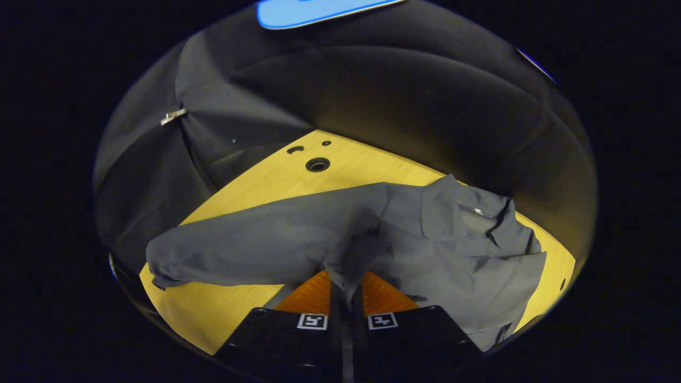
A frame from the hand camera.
the point at (298, 261) z distance from camera	20.5 cm
far object the point at (318, 320) vs the point at (359, 296)	The point at (359, 296)
farthest of the point at (459, 184) and the point at (357, 302)	The point at (459, 184)
true distance the point at (318, 320) to the point at (357, 302)	3.0 cm
the point at (244, 111)–the point at (359, 296) distance	61.5 cm
depth at the point at (244, 111)	43.2 cm
camera-to-point at (365, 121) distance	32.1 cm
